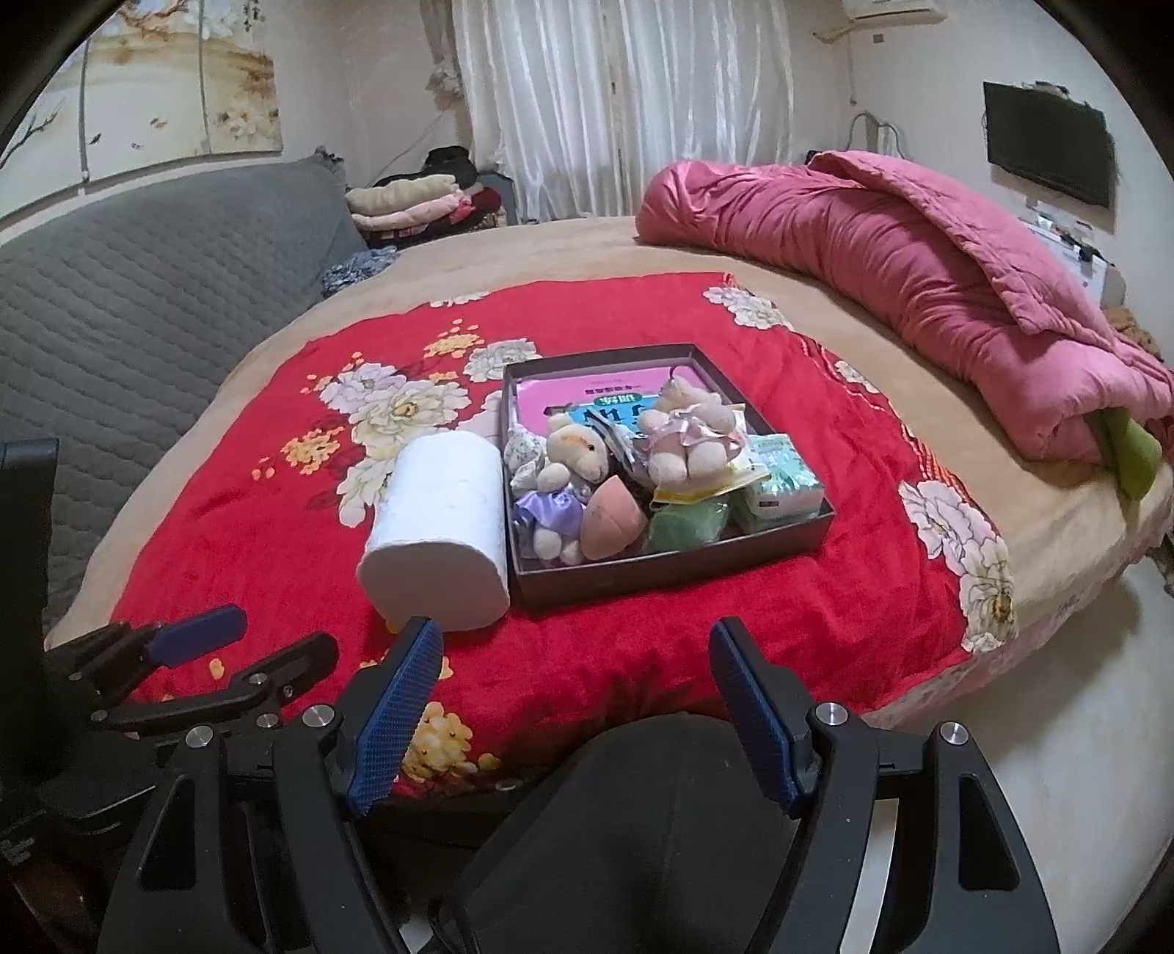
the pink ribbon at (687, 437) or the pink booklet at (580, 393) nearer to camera Pretty sure it's the pink ribbon.
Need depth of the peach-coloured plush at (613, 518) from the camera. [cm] Its depth is about 27.9 cm.
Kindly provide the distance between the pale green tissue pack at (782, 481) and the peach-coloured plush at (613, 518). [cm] Roughly 11.5 cm in a straight line.
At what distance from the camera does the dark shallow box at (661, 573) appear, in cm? Roughly 28.1 cm.
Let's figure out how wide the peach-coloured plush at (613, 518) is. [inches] 1.7 in, roughly.
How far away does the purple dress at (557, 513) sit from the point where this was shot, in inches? Approximately 11.5 in.
